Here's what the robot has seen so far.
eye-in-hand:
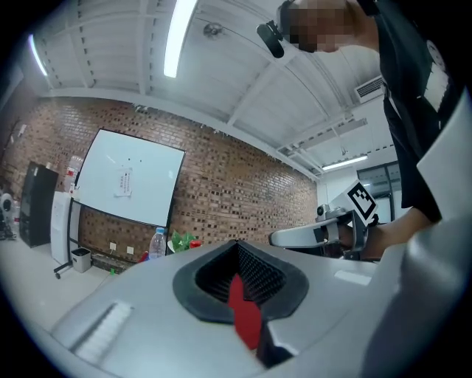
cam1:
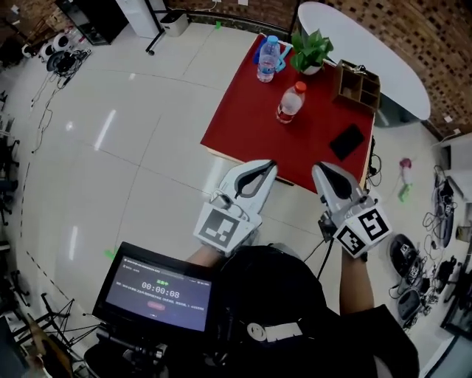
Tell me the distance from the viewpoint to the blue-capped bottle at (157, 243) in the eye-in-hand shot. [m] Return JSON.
{"result_m": 0.36}
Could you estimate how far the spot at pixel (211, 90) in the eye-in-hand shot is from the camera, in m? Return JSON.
{"result_m": 1.53}
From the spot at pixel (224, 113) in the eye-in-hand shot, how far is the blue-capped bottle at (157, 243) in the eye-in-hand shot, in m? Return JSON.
{"result_m": 2.43}
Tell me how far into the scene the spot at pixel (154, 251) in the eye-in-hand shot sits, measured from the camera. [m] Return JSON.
{"result_m": 0.35}
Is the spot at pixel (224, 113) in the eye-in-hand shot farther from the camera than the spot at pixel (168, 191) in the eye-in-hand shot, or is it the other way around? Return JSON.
{"result": "spot at pixel (224, 113) in the eye-in-hand shot"}
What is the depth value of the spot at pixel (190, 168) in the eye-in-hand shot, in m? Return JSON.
{"result_m": 1.58}
